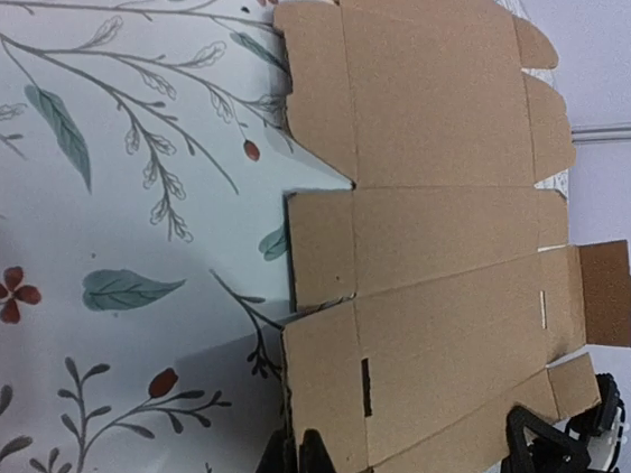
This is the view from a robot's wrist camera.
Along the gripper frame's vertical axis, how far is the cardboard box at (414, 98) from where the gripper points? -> 8.2 cm up.
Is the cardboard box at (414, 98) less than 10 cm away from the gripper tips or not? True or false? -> False.
